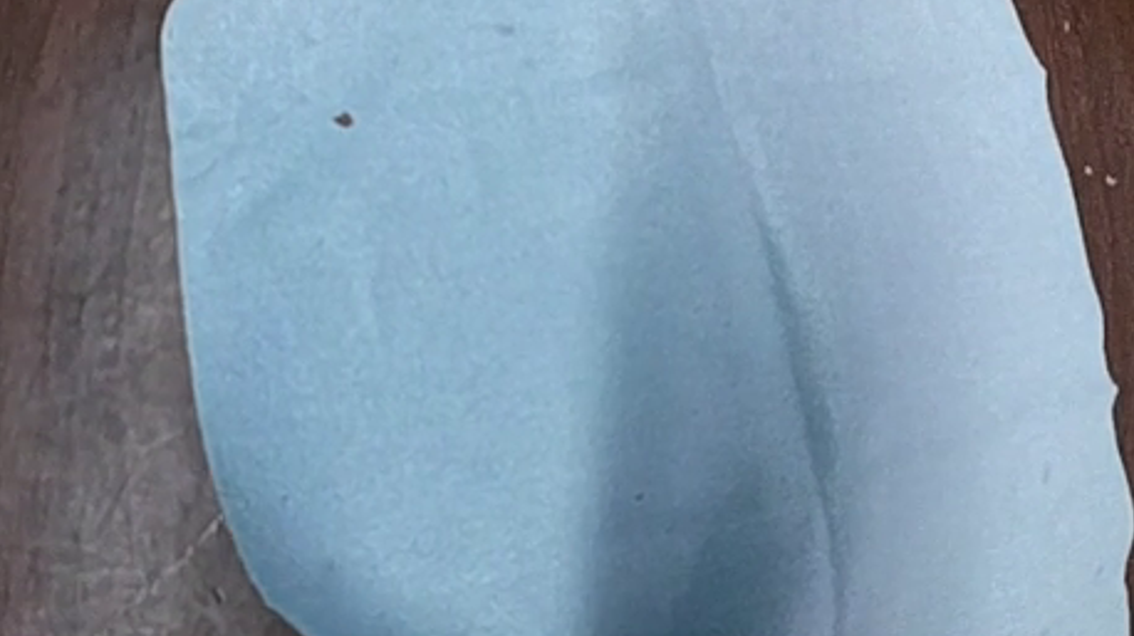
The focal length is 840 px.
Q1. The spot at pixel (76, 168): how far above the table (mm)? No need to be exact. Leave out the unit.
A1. 0

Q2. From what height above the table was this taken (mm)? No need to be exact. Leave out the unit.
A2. 100

